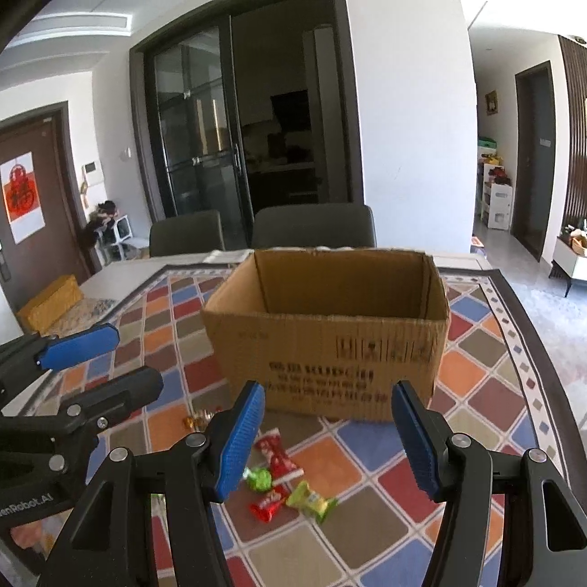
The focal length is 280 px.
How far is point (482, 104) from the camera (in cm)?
290.6
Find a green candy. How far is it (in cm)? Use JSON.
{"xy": [258, 479], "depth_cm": 23.2}
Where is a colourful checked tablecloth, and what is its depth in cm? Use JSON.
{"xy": [472, 375], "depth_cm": 34.2}
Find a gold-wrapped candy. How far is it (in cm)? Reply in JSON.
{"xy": [197, 418], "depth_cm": 30.2}
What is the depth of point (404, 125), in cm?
110.6
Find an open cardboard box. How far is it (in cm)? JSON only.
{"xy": [328, 348], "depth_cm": 24.1}
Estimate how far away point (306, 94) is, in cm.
263.3
